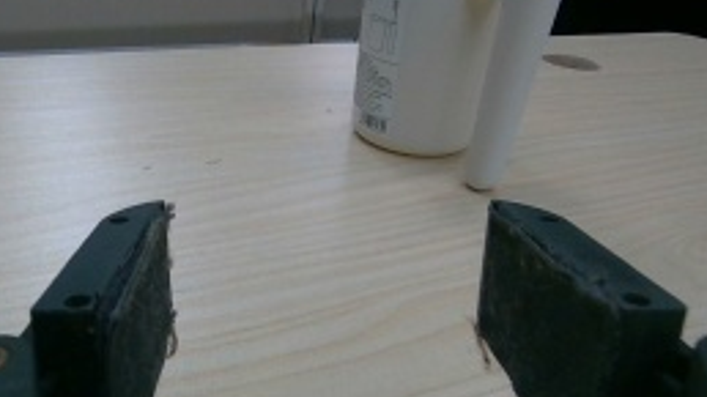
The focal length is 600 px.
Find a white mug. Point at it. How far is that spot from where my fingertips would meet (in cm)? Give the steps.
Where the fingertips would meet: at (330, 239), depth ≈ 11.4 cm
White mug: at (459, 12), depth ≈ 27.3 cm
Ahead = object depth − fingertip depth = 27.3 − 11.4 = 15.9 cm
Right of the fingertips ≈ 7.3 cm
Down from the fingertips ≈ -9.4 cm
Distance = √(ahead² + right² + down²) = √(15.9² + 7.3² + (-9.4)²) = 19.9 cm
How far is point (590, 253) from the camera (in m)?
0.08
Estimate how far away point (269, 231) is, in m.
0.25
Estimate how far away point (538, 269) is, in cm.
8.5
